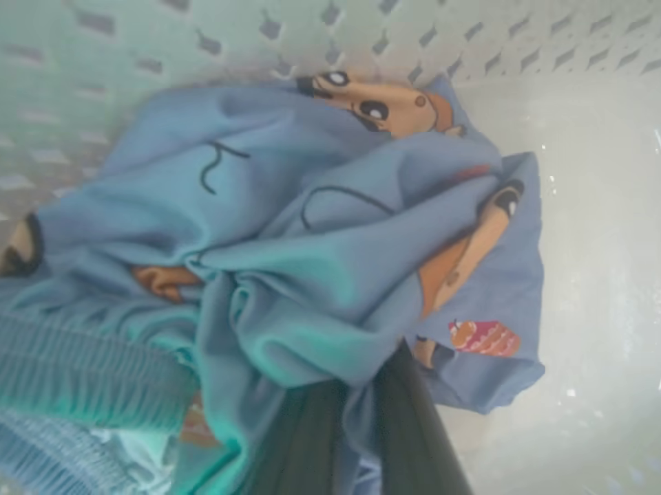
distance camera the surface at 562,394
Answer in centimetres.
14.7 cm
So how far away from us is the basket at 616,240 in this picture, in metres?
0.136 m
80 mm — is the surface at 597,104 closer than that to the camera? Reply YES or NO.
NO
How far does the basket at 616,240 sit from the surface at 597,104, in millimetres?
60 mm
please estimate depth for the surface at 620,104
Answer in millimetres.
126 mm
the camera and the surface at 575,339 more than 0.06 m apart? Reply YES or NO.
YES
